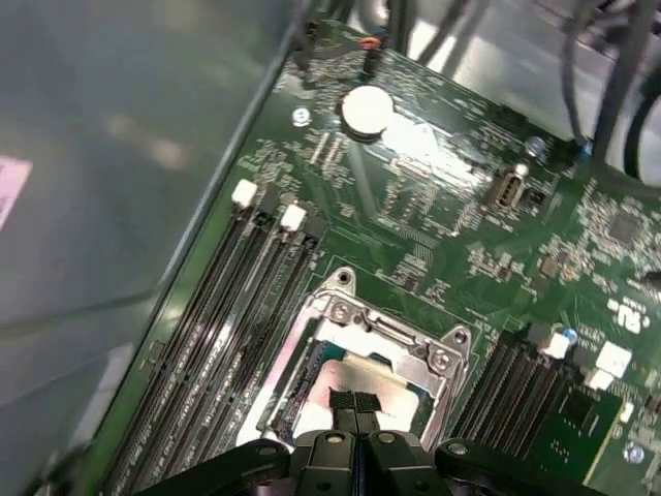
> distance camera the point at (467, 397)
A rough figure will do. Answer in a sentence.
I'd say 7 in.
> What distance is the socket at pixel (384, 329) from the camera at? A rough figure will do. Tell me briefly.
Somewhere near 7 in.
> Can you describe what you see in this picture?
I see a green circuit board inside a metal case, with a processor in its socket, memory slots, a round coin battery and some cables, and my black gripper at the bottom edge.
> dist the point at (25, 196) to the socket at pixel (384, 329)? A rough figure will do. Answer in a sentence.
The distance is about 5 in.
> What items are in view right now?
Circuit board, processor, memory slots, coin battery, cables, gripper
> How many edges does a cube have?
12 edges
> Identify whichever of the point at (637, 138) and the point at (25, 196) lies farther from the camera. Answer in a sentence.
The point at (637, 138) is more distant.
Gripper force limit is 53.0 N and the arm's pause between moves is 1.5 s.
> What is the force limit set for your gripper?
53.0 N
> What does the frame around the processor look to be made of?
It looks like it is made of metal.
